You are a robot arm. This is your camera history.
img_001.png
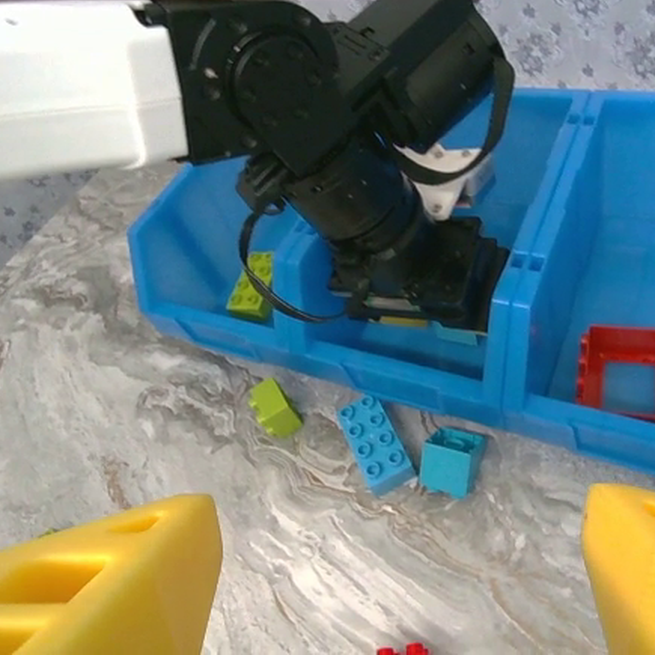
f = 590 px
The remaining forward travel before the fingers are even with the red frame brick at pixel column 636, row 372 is 10.4 inches.
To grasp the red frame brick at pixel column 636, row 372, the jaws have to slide right.
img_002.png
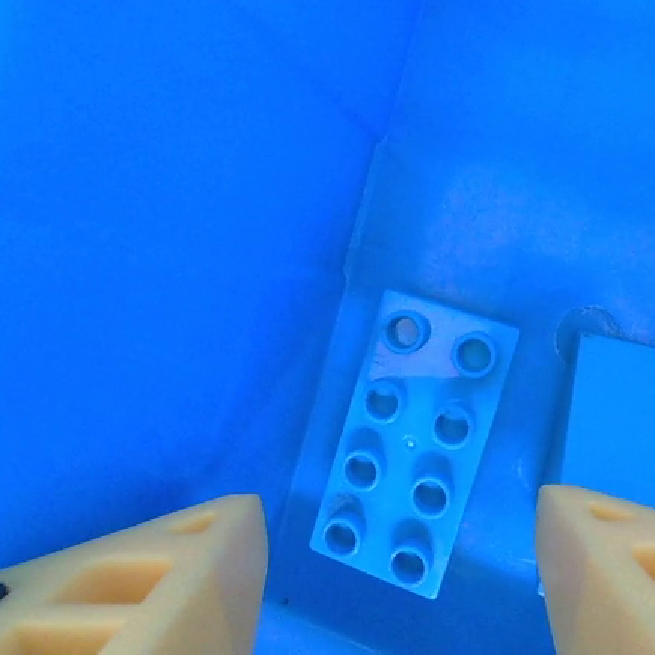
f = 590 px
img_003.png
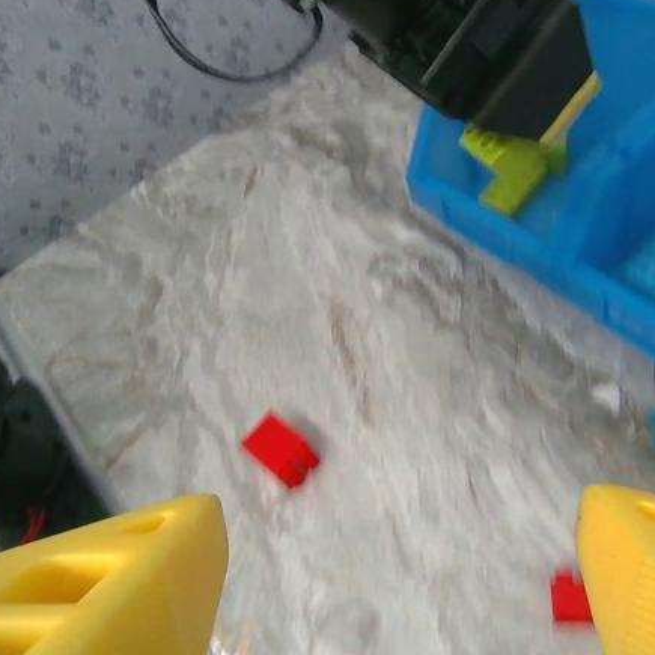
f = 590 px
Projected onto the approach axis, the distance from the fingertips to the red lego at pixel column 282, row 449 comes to 9.4 inches.
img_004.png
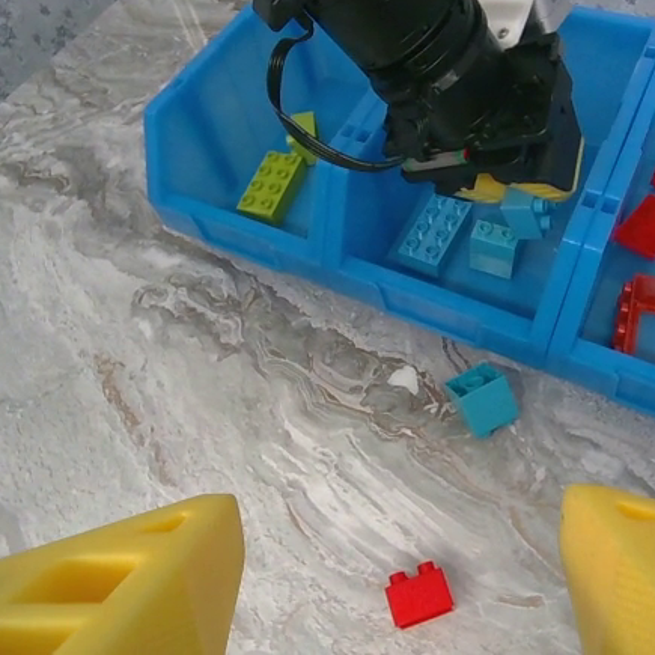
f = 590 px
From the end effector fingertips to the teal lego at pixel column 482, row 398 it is 10.6 inches.
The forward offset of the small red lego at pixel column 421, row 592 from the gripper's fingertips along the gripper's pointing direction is 5.4 inches.
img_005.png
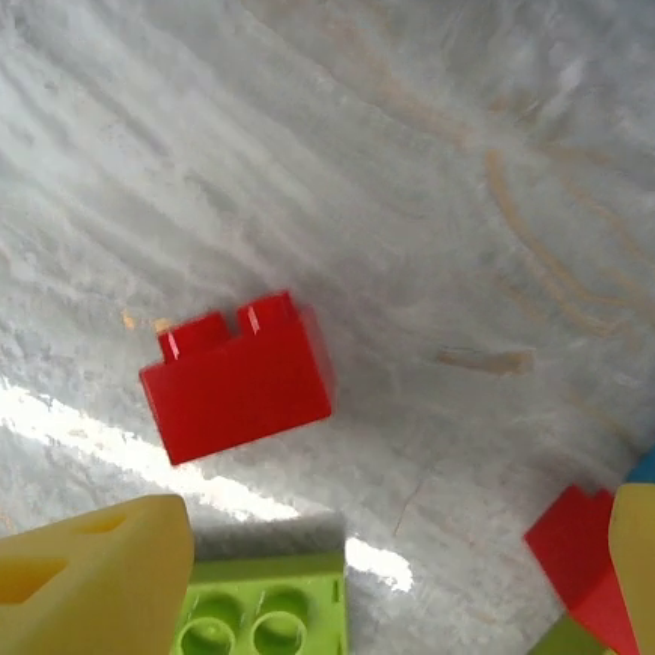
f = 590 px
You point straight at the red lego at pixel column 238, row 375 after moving 1.2 inches left and 0.5 inches up.
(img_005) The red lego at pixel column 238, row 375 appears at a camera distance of 4.3 inches.
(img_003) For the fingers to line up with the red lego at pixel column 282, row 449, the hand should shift 2.9 inches left.
